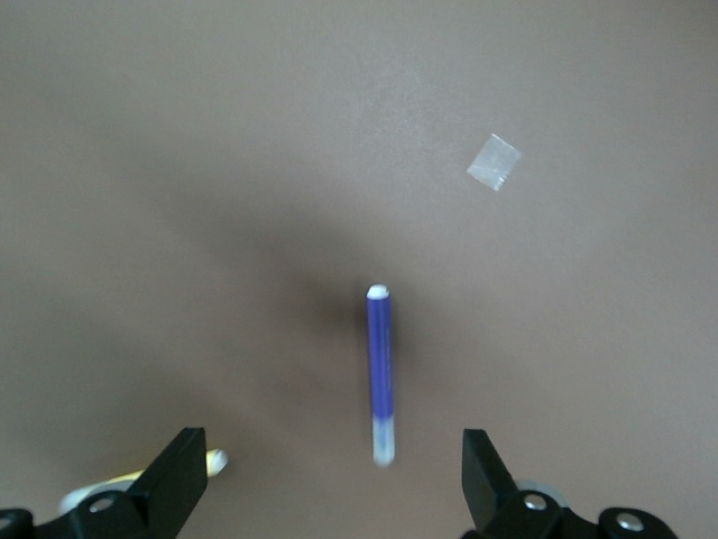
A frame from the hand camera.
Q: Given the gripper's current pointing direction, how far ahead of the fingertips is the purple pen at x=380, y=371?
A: 14.5 centimetres.
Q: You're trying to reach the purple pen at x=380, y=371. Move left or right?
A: Right.
